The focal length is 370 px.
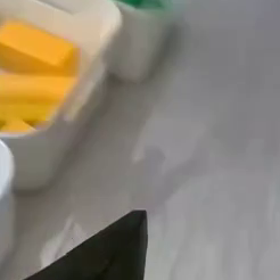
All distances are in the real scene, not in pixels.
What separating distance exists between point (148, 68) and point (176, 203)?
5.19 inches

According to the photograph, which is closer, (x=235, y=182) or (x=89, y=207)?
(x=89, y=207)

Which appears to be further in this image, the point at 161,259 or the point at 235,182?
the point at 235,182

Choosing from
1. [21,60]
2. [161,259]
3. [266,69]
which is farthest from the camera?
[266,69]

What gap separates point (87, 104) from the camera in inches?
10.75

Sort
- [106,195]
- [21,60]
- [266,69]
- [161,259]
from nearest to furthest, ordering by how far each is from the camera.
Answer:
[161,259], [106,195], [21,60], [266,69]

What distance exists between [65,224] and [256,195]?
151 mm

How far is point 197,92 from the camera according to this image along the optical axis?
0.349m

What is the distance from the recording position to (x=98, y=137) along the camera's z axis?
30.4 cm

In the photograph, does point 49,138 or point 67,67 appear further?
point 67,67

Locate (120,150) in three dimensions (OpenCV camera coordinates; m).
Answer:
(-0.015, 0.009, 0.299)

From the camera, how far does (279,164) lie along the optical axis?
0.314 meters

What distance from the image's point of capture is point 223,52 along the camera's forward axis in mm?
388

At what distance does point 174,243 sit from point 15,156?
0.403ft

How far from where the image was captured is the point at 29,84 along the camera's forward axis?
0.284m

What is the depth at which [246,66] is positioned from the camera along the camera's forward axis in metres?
0.381

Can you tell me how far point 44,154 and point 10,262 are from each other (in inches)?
2.90

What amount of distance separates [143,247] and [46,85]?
0.212 meters

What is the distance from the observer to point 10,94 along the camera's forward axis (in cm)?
27.9

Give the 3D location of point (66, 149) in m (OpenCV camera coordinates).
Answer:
(-0.053, 0.008, 0.278)

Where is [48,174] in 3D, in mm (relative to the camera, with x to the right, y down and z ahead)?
(-63, 25, 262)

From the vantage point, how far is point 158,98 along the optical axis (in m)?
0.338

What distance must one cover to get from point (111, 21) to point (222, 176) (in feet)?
0.486
